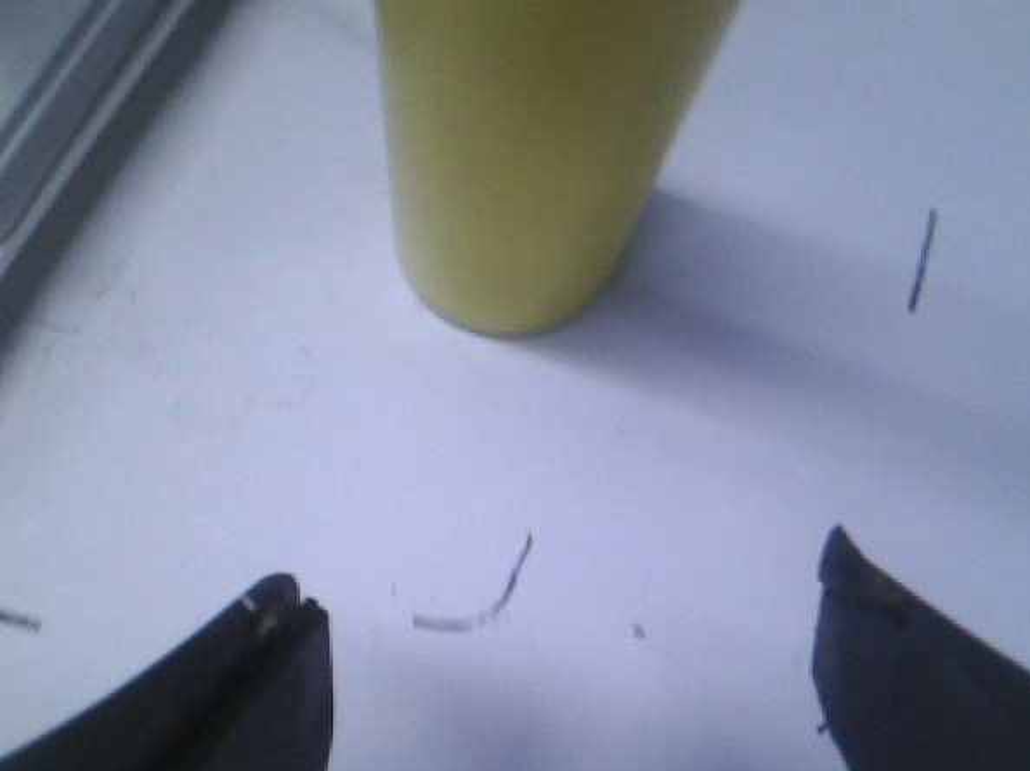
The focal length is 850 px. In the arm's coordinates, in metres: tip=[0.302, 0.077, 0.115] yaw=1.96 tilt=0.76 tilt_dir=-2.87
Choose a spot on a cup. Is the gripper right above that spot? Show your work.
Cup: pixel (533, 111)
Going straight down, the gripper lands at: (524, 686)
Offset right in the image ≈ -0.005 m
Offset up in the image ≈ 0.079 m
Image right, in the arm's axes = (cos(yaw), sin(yaw)) = (cos(1.96), sin(1.96)) = (-0.379, 0.925)
Image up, in the arm's axes = (-sin(yaw), cos(yaw)) = (-0.925, -0.379)
Move = offset right × image right + offset up × image up = -0.005 × (-0.379, 0.925) + 0.079 × (-0.925, -0.379) = (-0.071, -0.035) m
New position = tip + move = (0.302, 0.077) + (-0.071, -0.035) = (0.231, 0.042) m
Distance to move = √((-0.071)² + (-0.035)²) = 0.079 m
Lined up (within 0.02 m)? 0.079 ≥ 0.02, so no
